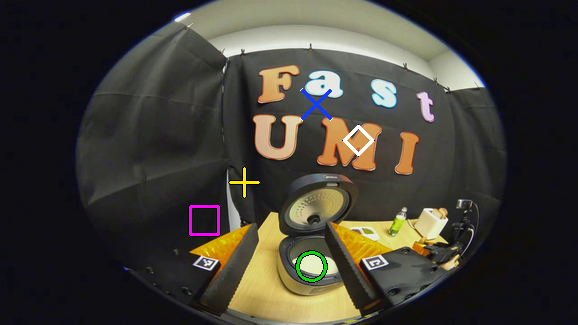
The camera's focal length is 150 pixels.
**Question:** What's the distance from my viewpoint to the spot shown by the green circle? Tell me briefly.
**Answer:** The camera is 0.366 meters from the spot shown by the green circle.

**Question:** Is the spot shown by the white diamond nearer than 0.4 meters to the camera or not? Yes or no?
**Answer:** No.

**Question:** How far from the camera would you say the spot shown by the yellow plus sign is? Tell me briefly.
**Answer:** Estimated at 1.043 meters.

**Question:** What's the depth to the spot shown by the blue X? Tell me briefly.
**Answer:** It's 0.797 meters away.

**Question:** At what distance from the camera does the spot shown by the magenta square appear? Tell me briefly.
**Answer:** Somewhere near 0.745 meters.

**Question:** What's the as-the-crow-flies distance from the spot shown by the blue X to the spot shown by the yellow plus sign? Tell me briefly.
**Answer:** Approximately 0.795 meters.

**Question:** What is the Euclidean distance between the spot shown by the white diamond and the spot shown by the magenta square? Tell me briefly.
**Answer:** My estimate is 1.104 meters.

